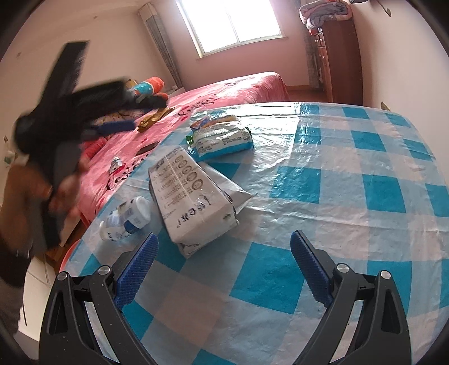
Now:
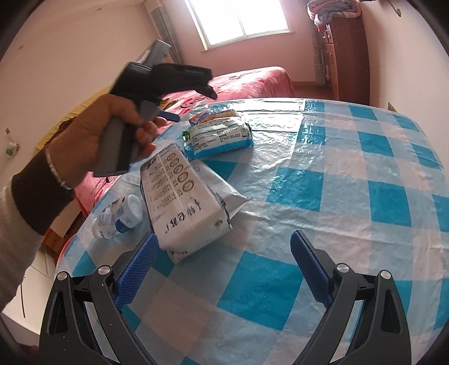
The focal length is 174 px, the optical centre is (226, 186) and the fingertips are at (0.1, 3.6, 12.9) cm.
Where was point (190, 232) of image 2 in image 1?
[201, 225]
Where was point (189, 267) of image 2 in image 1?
[200, 260]
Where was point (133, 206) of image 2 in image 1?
[141, 207]
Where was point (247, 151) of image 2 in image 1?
[249, 153]
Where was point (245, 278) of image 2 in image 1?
[254, 267]
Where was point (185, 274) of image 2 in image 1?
[197, 266]
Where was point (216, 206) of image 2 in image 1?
[225, 201]
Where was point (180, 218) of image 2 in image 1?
[191, 213]
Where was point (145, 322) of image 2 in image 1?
[158, 318]
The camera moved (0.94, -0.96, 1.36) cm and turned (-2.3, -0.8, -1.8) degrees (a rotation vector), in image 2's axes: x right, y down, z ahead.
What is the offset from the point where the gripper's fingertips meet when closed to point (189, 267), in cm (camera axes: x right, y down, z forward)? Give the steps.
Same point in image 1: (200, 260)
Lens distortion: too large to triangulate
Depth by eye ~ 14.7 cm
Right of the camera ~ -3.5 cm
Down from the camera ~ 7.6 cm
From the fingertips = (right, down, depth) - fingertips = (-3.5, 7.6, 14.7) - (0.1, 3.6, 12.9) = (-3.6, 4.0, 1.8) cm
Between the fingers? no
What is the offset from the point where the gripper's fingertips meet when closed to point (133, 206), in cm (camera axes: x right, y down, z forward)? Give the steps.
Same point in image 1: (141, 207)
Lens distortion: too large to triangulate
Depth by eye ~ 19.3 cm
Right of the camera ~ -11.6 cm
Down from the camera ~ 2.5 cm
From the fingertips = (right, down, depth) - fingertips = (-11.6, 2.5, 19.3) - (0.1, 3.6, 12.9) = (-11.7, -1.1, 6.4) cm
Between the fingers? no
